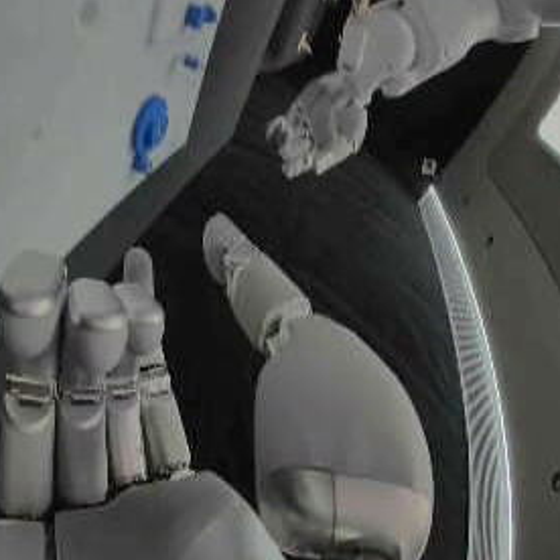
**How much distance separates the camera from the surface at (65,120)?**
15.7 cm

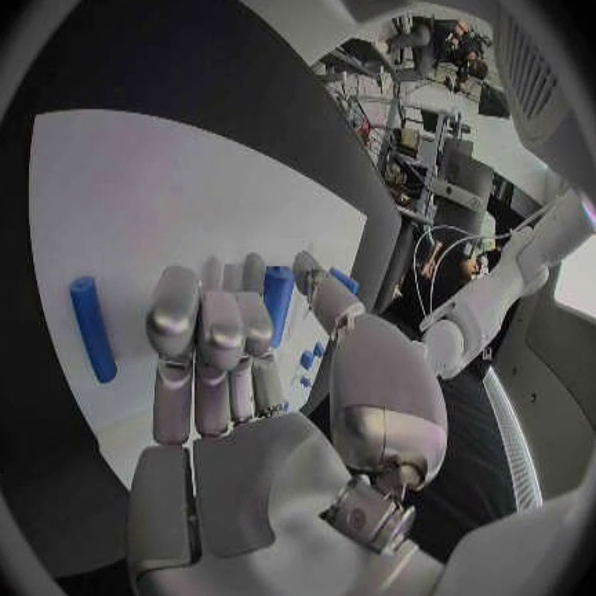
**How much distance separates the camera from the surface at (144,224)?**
8.0 cm

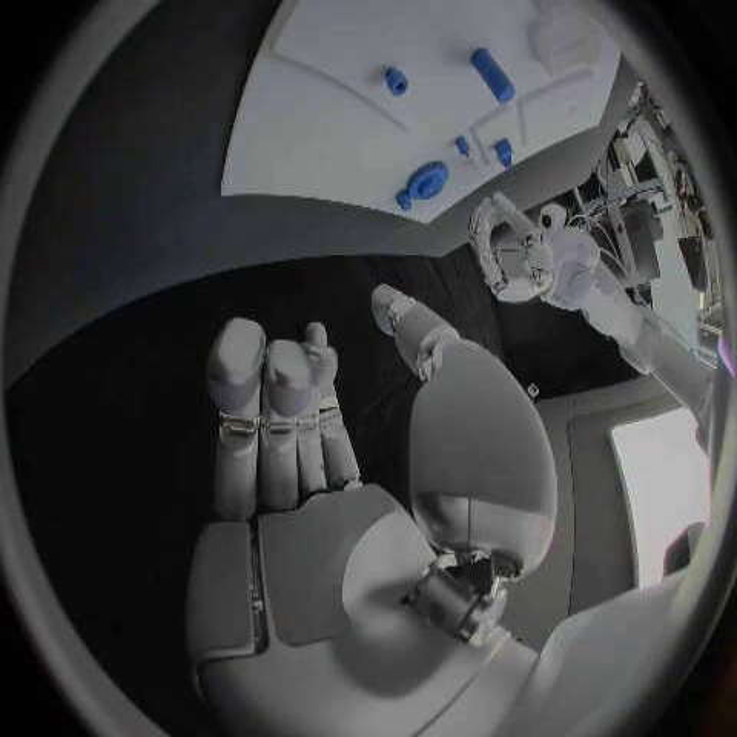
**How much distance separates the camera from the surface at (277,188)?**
16.7 cm

